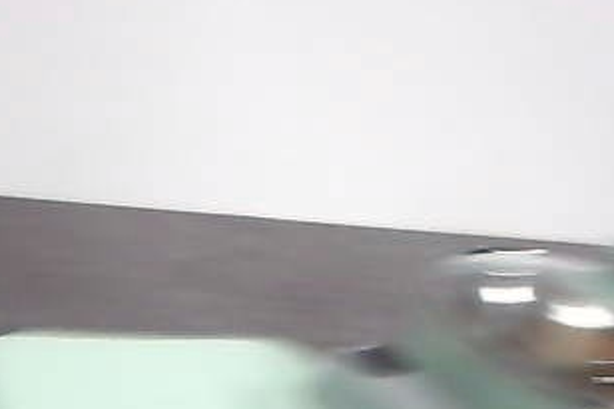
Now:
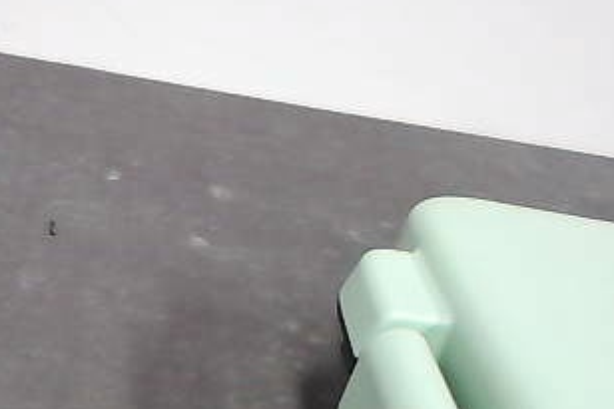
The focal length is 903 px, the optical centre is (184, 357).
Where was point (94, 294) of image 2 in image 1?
out of view
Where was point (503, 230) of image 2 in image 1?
[50, 367]
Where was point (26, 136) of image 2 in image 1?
out of view
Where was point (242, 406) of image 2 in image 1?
out of view
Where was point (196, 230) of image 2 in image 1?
out of view
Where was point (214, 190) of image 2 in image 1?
out of view
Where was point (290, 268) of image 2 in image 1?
out of view
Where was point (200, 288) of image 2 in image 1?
out of view
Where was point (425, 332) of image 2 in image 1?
out of view
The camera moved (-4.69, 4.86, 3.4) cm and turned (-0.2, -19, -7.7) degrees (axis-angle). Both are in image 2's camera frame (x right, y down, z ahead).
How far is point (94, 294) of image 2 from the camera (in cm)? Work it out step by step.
Same point in image 1: out of view, so can't triangulate
Depth: about 40.4 cm
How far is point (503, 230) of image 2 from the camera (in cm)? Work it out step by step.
Same point in image 1: (50, 367)
Lens distortion: small
Corrected for the turn = (50, 367) rotated by (0.2, 19, 7.7) degrees = (351, 366)
Parallax in x = 351 - 503 = -152 px
Pixels from centre = 351 - 184 = 167 px
Depth = (focal length * move right - pixels from centre * move ahead) / parallax = (903 * (-4.69) - 167 * 3.4) / (-152) = (-4235.07 - 567.8) / (-152) = -4802.87 / (-152) = 31.6 cm
